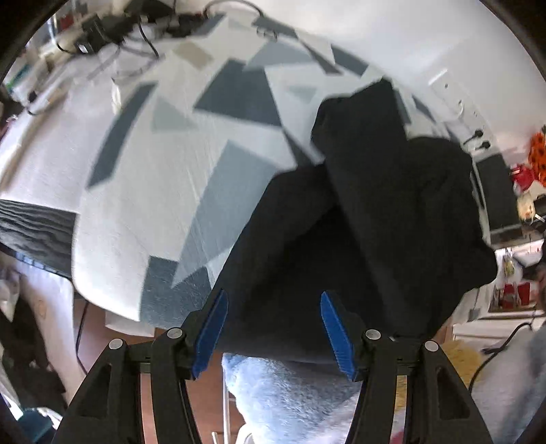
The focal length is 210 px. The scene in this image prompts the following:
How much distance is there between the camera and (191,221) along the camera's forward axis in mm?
188

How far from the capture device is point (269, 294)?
0.613 feet

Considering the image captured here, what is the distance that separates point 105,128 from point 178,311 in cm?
22.8

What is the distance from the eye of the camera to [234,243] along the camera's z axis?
0.644 feet

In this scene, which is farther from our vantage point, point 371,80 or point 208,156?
point 371,80

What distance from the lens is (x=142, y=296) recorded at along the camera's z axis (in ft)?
0.529

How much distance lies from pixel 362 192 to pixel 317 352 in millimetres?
167

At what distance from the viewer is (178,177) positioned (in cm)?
19.2

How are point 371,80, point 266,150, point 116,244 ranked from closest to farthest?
point 116,244 → point 266,150 → point 371,80

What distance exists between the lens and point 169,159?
7.54 inches

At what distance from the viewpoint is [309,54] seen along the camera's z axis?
289 mm

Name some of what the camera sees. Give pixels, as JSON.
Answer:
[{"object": "black garment", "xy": [369, 218]}, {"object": "dark slab", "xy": [34, 235]}]

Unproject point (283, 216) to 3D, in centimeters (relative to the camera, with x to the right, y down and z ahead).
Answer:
(1.1, -1.3, 19.9)

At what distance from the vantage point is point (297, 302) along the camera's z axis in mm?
188

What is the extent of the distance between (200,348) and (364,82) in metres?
0.479

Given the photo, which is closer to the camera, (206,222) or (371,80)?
(206,222)

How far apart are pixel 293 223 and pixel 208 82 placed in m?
0.219

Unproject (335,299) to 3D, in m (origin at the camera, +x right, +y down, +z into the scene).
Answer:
(0.033, 0.036, 0.101)
